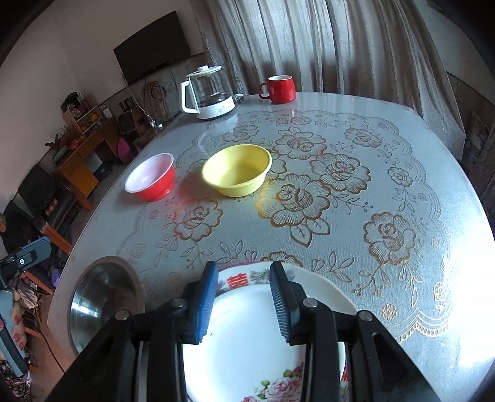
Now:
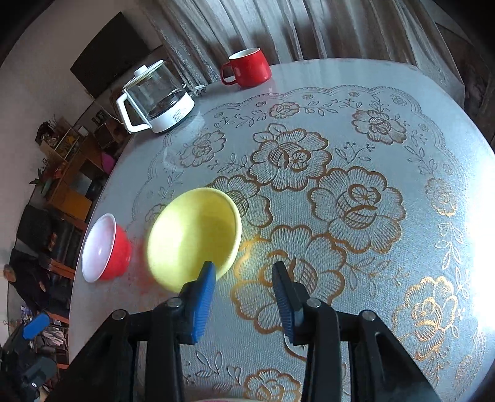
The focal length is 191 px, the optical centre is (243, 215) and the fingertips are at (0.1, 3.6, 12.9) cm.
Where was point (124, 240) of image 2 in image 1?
[172, 174]
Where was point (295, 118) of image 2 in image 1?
[307, 126]
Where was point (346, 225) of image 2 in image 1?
[331, 178]
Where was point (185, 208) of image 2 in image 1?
[232, 154]
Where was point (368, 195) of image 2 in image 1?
[346, 167]
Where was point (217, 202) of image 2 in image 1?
[257, 152]
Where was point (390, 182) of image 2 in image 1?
[362, 163]
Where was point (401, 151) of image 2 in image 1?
[373, 151]
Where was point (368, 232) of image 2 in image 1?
[345, 182]
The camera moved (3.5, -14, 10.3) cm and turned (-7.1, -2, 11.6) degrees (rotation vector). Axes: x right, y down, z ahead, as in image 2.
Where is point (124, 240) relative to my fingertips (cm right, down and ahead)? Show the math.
Same point in image 1: (172, 174)
Lens distortion: too large to triangulate
Estimated depth ≈ 24.6 cm
Right of the camera ≈ -18.1 cm
Down from the camera ≈ 3.7 cm
Offset = (right, down, depth) - fingertips = (-18.1, 3.7, 24.6) - (0.1, 3.6, 12.9) = (-18.2, 0.1, 11.7) cm
Would the fingertips close on that exact spot? no
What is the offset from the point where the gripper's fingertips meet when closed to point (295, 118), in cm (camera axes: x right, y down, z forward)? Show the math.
Same point in image 1: (307, 126)
Lens distortion: too large to triangulate
Estimated depth ≈ 27.6 cm
Right of the camera ≈ 8.6 cm
Down from the camera ≈ -16.1 cm
Offset = (right, down, depth) - fingertips = (8.6, -16.1, 27.6) - (0.1, 3.6, 12.9) = (8.5, -19.7, 14.7) cm
Would the fingertips close on that exact spot? no
